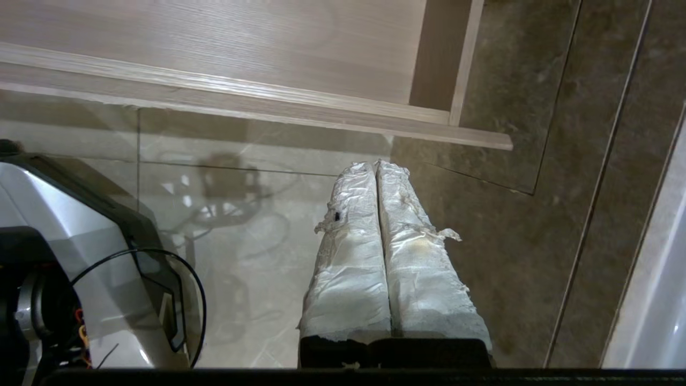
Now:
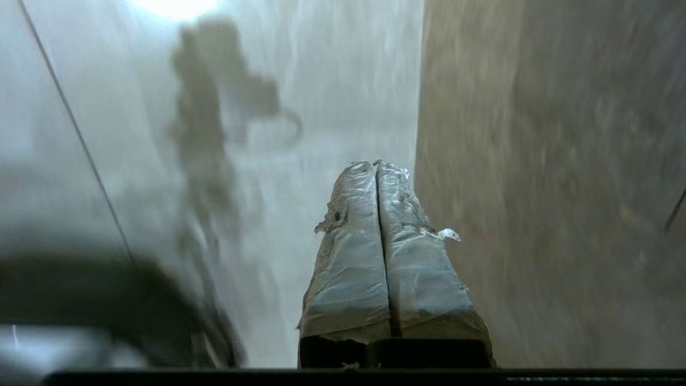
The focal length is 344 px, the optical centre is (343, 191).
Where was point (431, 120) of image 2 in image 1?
[393, 149]
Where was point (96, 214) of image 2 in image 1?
[124, 152]
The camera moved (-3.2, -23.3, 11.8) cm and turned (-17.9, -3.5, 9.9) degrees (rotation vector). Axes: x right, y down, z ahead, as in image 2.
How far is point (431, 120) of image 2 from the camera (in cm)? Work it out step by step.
In image 1: (393, 149)
Lens distortion: small
Without the rotation = (393, 149) rotated by (17.9, 3.5, -9.9) degrees = (402, 20)
Parallax in y = 20 - 120 = -100 px
Pixels from centre = 20 - 191 = -171 px
Depth = (focal length * move down - pixels from centre * move ahead) / parallax = (344 * (-23.3) - (-171) * 11.8) / (-100) = (-8015.2 - (-2017.8)) / (-100) = -5997.4 / (-100) = 60.0 cm
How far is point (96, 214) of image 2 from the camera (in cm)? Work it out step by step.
In image 1: (124, 152)
Lens distortion: small
Without the rotation = (124, 152) rotated by (17.9, 3.5, -9.9) degrees = (126, 79)
Parallax in y = 79 - 214 = -135 px
Pixels from centre = 79 - 191 = -112 px
Depth = (focal length * move down - pixels from centre * move ahead) / parallax = (344 * (-23.3) - (-112) * 11.8) / (-135) = (-8015.2 - (-1321.6)) / (-135) = -6693.6 / (-135) = 49.6 cm
